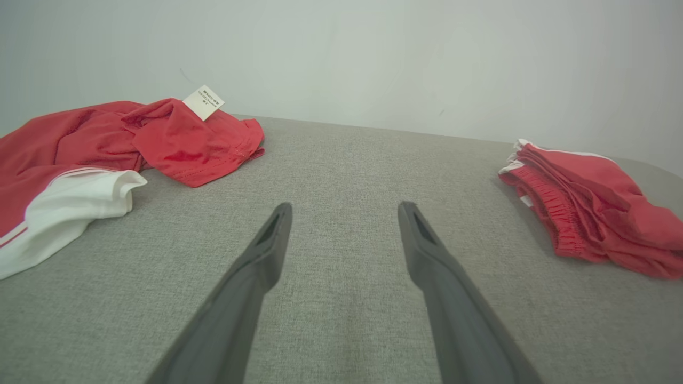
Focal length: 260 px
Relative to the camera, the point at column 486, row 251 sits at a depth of 9 inches.
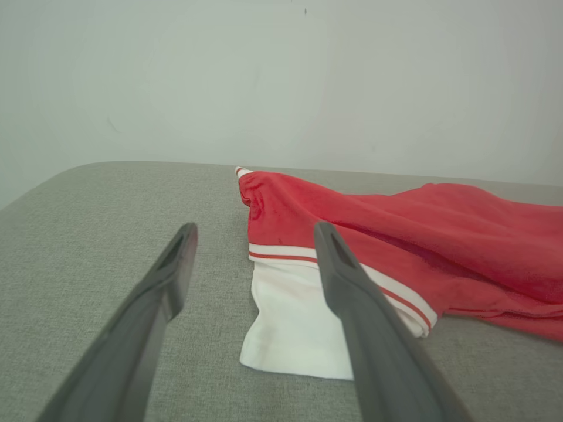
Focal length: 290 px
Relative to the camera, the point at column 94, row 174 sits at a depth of 16 inches.
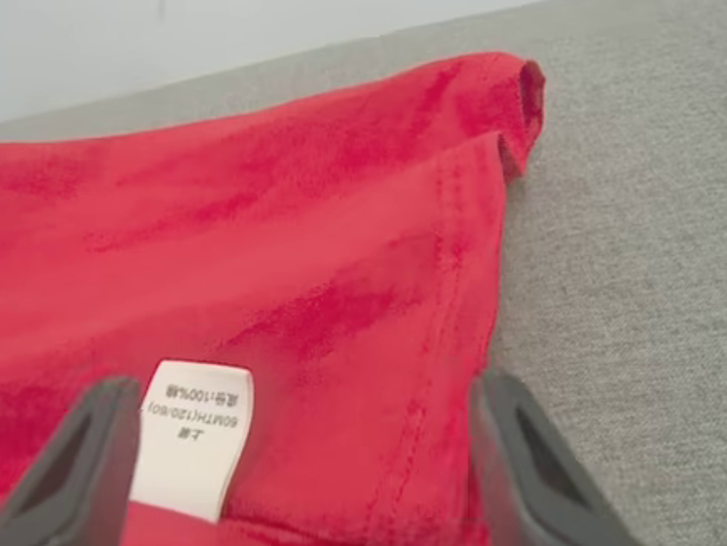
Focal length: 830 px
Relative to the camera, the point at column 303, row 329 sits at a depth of 7 inches.
